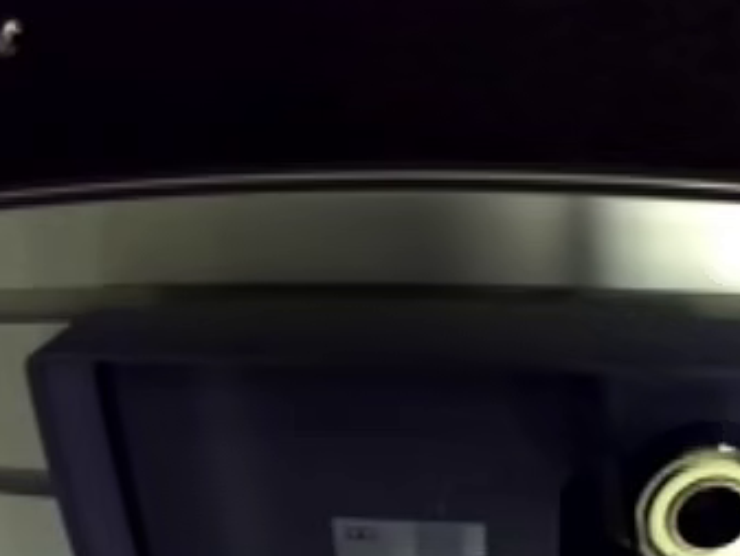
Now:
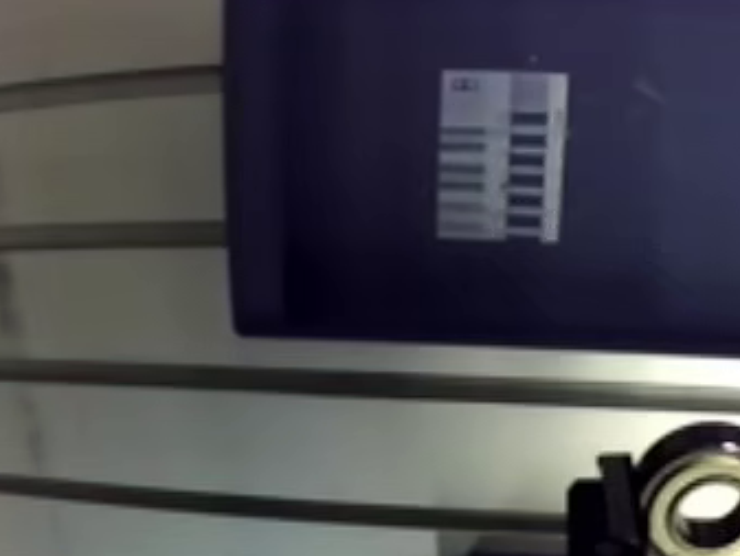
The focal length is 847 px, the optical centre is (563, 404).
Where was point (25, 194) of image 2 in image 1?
out of view
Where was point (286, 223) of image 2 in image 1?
out of view
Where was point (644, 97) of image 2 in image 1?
hidden
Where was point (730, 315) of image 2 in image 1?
out of view
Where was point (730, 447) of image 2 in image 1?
moved
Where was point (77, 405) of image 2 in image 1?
out of view
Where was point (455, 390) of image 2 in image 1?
out of view
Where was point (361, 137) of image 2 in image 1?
out of view
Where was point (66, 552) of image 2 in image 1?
out of view
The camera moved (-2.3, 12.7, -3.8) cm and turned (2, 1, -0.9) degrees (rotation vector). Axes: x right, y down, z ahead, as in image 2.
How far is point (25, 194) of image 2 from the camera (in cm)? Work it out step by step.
Match in image 1: out of view, so can't triangulate
Estimated depth ≈ 23.9 cm
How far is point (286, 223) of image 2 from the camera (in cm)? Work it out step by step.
Match in image 1: out of view, so can't triangulate
Estimated depth ≈ 22.4 cm
